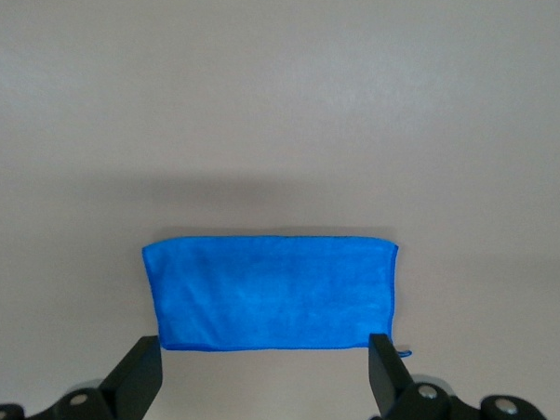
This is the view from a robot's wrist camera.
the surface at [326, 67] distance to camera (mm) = 377
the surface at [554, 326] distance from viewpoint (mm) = 419
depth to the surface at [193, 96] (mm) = 393
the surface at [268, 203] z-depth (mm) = 414
